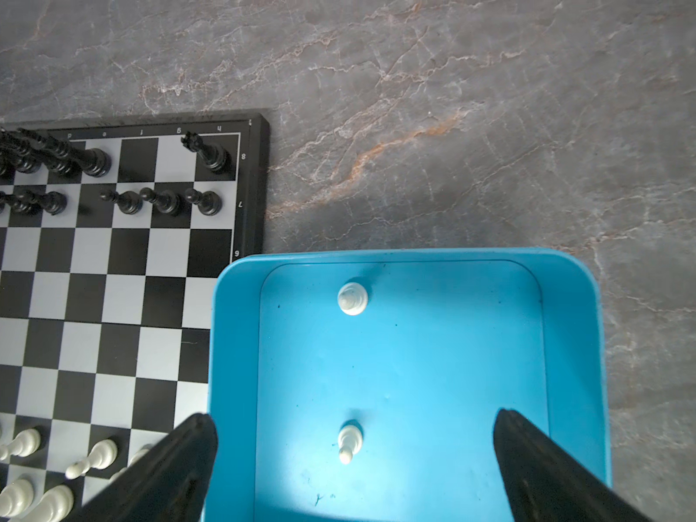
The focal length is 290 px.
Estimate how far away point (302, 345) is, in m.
0.198
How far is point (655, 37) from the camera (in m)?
0.186
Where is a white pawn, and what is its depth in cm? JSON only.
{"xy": [100, 459], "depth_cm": 18.8}
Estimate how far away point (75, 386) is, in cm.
20.5
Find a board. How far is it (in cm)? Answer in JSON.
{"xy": [80, 292], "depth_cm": 21.2}
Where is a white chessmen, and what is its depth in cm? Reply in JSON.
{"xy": [13, 501], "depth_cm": 19.2}
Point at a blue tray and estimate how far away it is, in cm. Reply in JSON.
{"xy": [477, 332], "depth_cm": 18.3}
